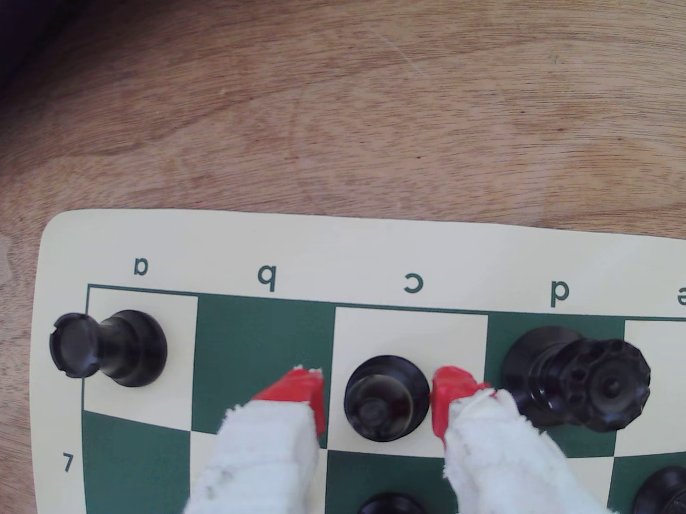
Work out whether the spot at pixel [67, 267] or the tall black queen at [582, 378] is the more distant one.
The spot at pixel [67, 267]
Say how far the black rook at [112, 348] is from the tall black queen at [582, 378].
10.3 cm
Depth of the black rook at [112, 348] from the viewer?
12.9 cm
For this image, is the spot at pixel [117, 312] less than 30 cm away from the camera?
Yes
